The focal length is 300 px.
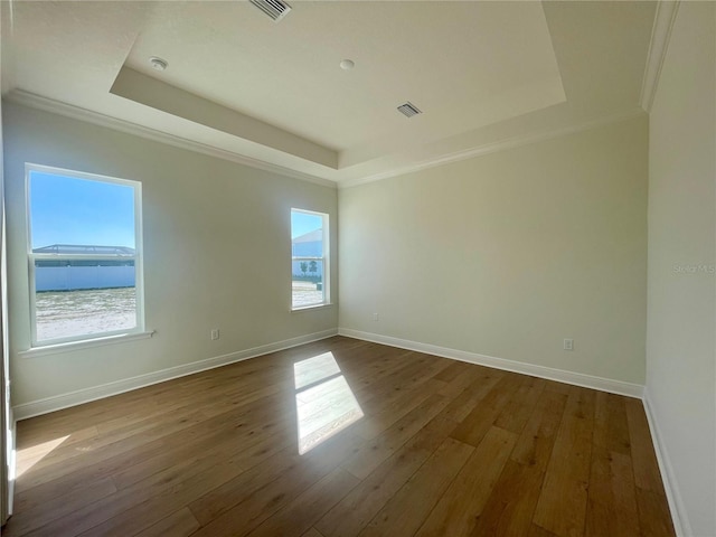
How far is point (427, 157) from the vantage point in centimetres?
398

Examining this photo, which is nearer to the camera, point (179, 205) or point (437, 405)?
point (437, 405)

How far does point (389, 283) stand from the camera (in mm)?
4691

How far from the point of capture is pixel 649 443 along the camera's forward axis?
2.12m

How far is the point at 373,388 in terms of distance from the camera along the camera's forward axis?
3062mm

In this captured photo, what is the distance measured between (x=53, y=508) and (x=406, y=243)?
4.09 metres

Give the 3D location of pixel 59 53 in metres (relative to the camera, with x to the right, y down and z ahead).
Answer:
(-2.03, -1.47, 2.01)

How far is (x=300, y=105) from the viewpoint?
3.14m

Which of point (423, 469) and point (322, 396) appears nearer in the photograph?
point (423, 469)

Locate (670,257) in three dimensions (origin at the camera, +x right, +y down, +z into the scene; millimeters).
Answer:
(1969, -67, 1857)

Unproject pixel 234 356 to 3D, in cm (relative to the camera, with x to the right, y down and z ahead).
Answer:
(-164, 116, 391)

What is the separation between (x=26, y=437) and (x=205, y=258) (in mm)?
2075

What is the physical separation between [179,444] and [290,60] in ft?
10.1

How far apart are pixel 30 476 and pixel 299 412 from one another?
1694mm

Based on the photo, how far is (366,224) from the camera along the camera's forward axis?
494 cm

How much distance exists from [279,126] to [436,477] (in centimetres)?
381

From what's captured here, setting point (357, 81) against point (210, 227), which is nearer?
point (357, 81)

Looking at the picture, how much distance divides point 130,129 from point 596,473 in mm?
4823

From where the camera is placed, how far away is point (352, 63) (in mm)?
2441

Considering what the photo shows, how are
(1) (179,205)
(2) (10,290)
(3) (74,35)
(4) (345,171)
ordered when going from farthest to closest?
(4) (345,171) > (1) (179,205) > (2) (10,290) > (3) (74,35)

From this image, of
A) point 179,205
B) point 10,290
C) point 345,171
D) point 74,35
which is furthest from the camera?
point 345,171

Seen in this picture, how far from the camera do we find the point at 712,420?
43.6 inches

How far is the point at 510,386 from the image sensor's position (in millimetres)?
3098
